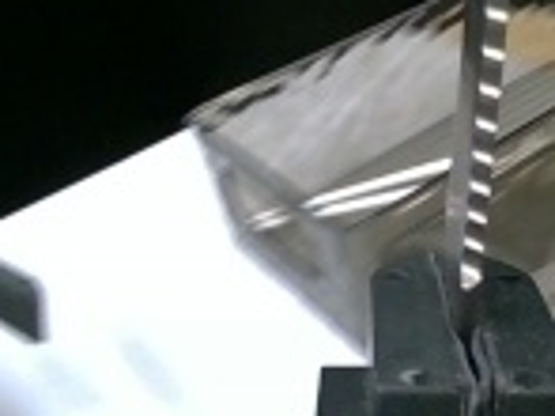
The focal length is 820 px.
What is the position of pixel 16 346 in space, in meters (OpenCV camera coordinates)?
(-0.134, 0.073, 0.440)

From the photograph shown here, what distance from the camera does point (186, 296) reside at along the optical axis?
432 millimetres

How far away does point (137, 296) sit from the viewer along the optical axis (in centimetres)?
44.5

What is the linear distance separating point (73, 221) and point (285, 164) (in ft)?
0.503

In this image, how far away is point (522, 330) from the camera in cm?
8.4

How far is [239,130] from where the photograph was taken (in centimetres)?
44.3

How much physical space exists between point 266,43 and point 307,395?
557 millimetres

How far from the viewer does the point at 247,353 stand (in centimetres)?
38.1

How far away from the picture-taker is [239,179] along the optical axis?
1.326 ft

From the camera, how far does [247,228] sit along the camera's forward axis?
42.4cm

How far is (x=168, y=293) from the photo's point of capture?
440 millimetres

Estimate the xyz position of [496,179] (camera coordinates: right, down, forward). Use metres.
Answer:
(0.088, -0.011, 0.322)

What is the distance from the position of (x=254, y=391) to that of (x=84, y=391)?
0.088 metres

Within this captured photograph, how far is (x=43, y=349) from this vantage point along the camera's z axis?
430 mm

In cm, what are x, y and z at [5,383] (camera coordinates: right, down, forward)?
(-13.3, 8.7, 41.6)

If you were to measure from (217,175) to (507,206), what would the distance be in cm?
15.8
